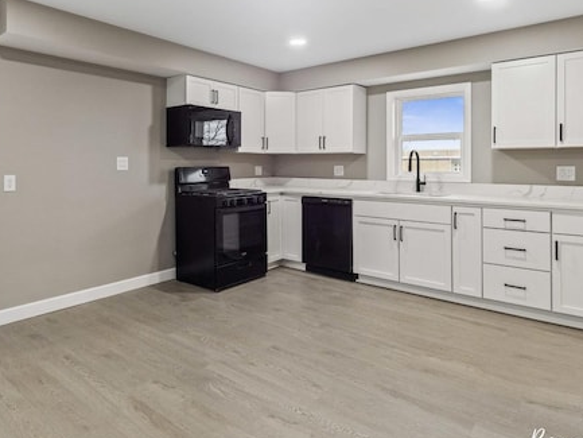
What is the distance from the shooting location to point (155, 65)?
388 cm

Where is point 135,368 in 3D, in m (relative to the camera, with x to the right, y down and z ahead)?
(-0.96, 0.91, 2.61)

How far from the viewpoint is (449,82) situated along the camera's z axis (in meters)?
4.59

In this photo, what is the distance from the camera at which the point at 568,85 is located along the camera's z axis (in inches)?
146

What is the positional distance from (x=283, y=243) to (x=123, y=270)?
6.34ft

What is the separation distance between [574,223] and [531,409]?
1.73m

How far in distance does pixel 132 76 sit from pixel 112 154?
810 mm

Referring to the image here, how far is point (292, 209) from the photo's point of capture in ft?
17.1

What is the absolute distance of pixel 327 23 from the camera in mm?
3710

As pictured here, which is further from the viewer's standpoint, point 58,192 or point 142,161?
point 142,161

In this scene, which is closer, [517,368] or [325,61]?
[517,368]

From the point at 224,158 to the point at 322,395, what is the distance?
334 cm

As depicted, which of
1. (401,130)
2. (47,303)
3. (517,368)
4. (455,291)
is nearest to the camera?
(517,368)

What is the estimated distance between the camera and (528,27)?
3866mm

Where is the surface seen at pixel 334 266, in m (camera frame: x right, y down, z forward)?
(0.45, 0.51, 4.87)

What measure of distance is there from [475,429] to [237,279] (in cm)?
273

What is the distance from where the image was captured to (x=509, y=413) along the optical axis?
233 cm

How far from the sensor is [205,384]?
8.08ft

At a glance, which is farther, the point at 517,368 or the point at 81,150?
the point at 81,150

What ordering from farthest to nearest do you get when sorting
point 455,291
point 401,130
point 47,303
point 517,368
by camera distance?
point 401,130
point 455,291
point 47,303
point 517,368

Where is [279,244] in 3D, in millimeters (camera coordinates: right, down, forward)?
(-162, 303, 5260)

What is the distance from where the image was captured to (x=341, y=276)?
4865 mm

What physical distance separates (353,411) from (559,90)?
10.2ft
